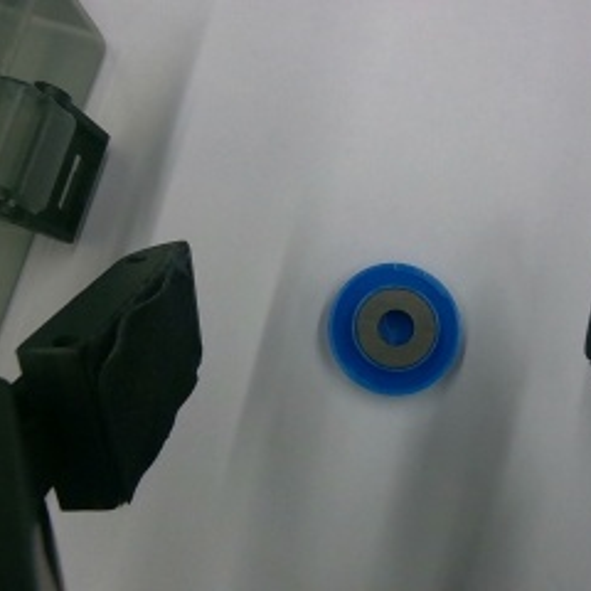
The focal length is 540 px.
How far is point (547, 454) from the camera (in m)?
0.12
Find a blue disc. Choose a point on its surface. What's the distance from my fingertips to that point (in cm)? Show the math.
Where the fingertips would meet: pixel (383, 272), depth ~ 10.8 cm
Blue disc: pixel (392, 326), depth ~ 12.0 cm
Ahead = object depth - fingertip depth = 12.0 - 10.8 = 1.2 cm
Right of the fingertips ~ 0.3 cm
Down from the fingertips ~ 1.1 cm
Total distance = sqrt(ahead**2 + right**2 + down**2) = sqrt(1.2**2 + 0.3**2 + 1.1**2) = 1.7 cm
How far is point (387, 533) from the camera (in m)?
0.12
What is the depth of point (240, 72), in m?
0.13
